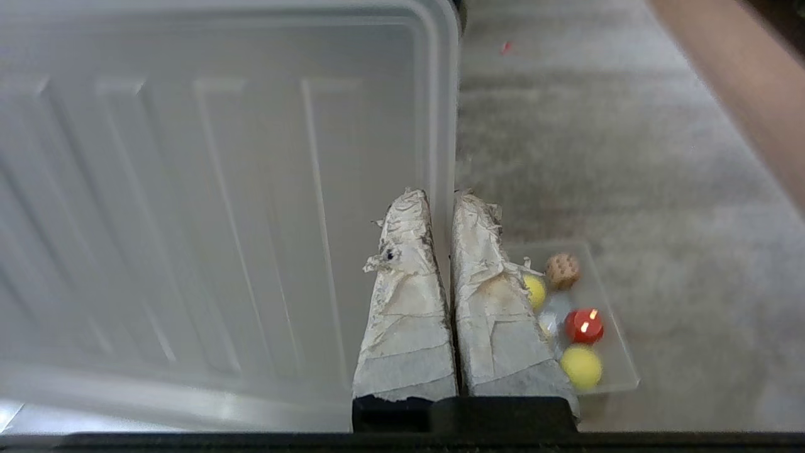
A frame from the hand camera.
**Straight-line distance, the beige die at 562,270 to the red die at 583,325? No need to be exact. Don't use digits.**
one hundred six millimetres

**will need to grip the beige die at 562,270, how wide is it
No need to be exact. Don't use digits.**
sixty millimetres

